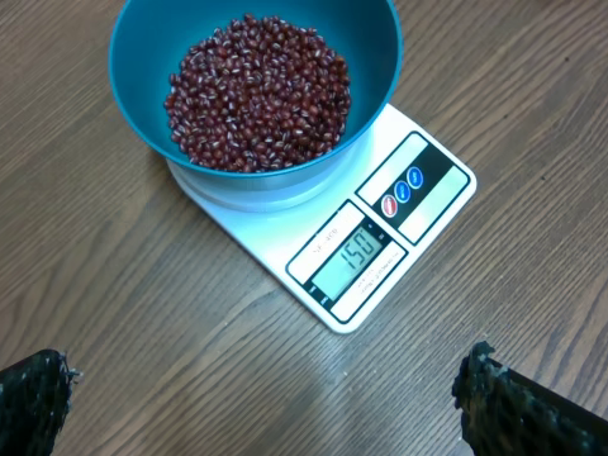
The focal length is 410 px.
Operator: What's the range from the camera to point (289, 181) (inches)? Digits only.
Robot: 10
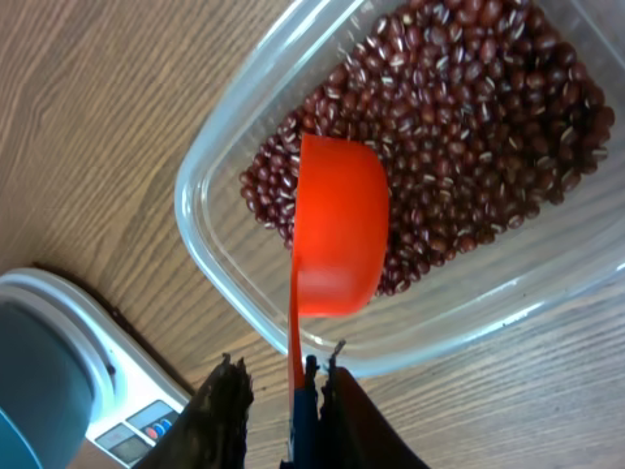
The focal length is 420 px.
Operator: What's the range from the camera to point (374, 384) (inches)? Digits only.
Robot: 11
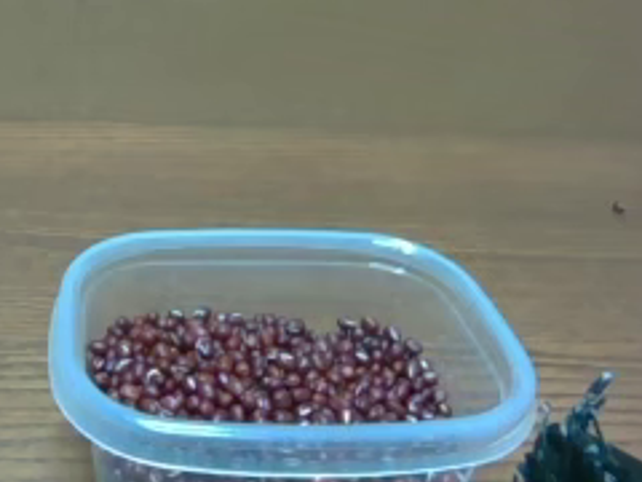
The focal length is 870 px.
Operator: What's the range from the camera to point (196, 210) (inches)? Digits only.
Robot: 20
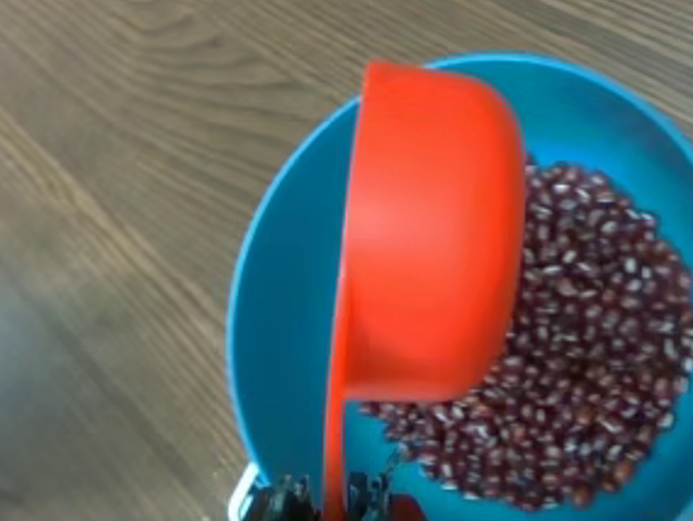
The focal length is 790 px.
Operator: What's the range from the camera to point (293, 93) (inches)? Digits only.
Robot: 16
